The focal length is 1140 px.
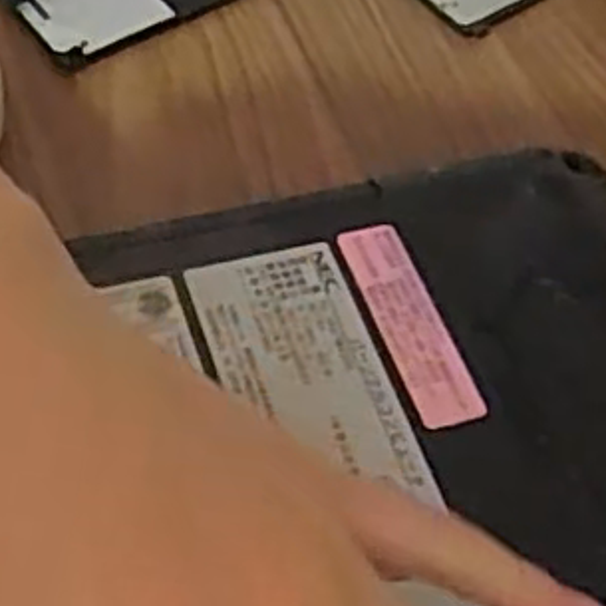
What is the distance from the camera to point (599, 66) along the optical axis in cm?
39.9

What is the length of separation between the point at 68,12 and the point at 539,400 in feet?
0.652

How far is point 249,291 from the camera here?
0.932 ft

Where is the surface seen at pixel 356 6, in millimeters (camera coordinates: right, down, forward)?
(19, -105, 400)

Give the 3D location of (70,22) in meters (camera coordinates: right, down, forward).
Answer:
(-0.077, -0.093, 0.365)

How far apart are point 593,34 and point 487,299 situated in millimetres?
156

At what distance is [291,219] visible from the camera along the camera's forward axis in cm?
29.7

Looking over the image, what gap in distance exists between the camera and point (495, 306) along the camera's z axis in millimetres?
297

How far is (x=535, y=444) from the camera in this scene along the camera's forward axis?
27.7 cm

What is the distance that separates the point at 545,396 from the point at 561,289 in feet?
0.107

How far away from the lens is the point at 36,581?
18.0 centimetres

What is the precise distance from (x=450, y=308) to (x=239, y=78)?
12.7 cm

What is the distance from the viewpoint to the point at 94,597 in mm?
176

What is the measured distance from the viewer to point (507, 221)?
1.016 feet

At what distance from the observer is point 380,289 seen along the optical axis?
291 millimetres

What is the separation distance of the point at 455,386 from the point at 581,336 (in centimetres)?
3.9

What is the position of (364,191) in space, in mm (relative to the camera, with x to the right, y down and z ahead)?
(16, -30, 309)
